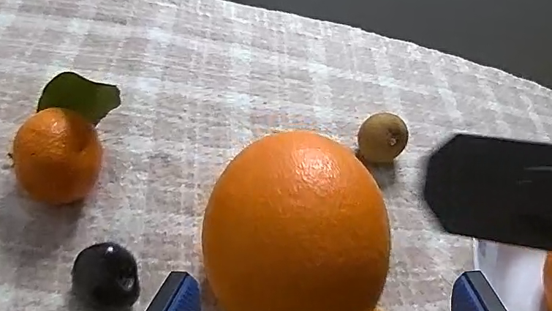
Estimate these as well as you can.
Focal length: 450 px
> If paper is unrolled rightward across the image from beyond both, which of the small brownish fruit located at (383, 136) or the green leaf vanishes under it first?
the green leaf
> Pushing the green leaf in a straight line until it touches the big orange located at (297, 236): which way does the green leaf travel in the camera's view, left or right?
right
> Suppose the small brownish fruit located at (383, 136) and the big orange located at (297, 236) swapped spots. In the image, which side of the small brownish fruit located at (383, 136) would the big orange located at (297, 236) then be on: left or right?
right
> First claim: the dark plum is not nearer the camera than the small brownish fruit located at (383, 136). Second claim: the small brownish fruit located at (383, 136) is not nearer the camera than the dark plum. Which is accurate, the second claim or the first claim?
the second claim
> To slide the dark plum away from the centre of the photo, which side of it should I push, right or left?
right
> Would the small brownish fruit located at (383, 136) lead if the small brownish fruit located at (383, 136) and the dark plum got reeled in toward the camera together?
no
